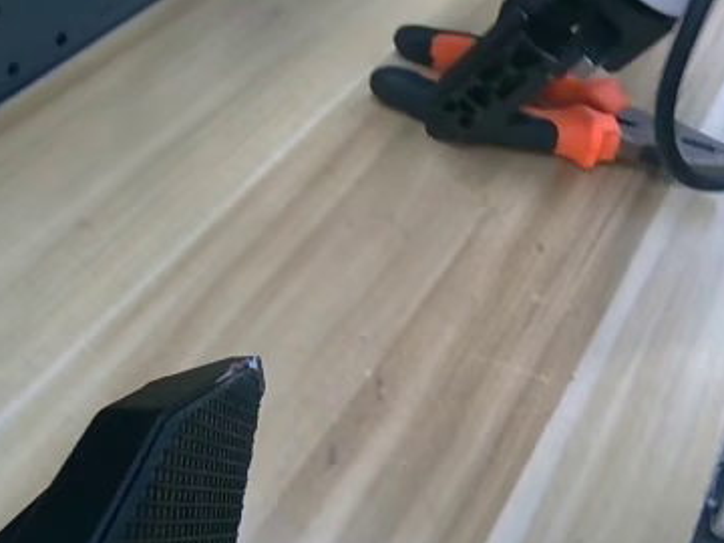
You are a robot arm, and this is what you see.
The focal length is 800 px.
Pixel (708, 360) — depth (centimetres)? 25.6 cm.
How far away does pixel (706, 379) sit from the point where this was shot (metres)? 0.252 m.
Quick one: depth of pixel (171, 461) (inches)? 3.0 in.
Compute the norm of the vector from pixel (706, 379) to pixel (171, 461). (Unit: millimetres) 221 mm.
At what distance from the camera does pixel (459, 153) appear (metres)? 0.310 m.
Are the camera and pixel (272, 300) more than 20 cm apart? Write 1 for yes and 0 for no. 1
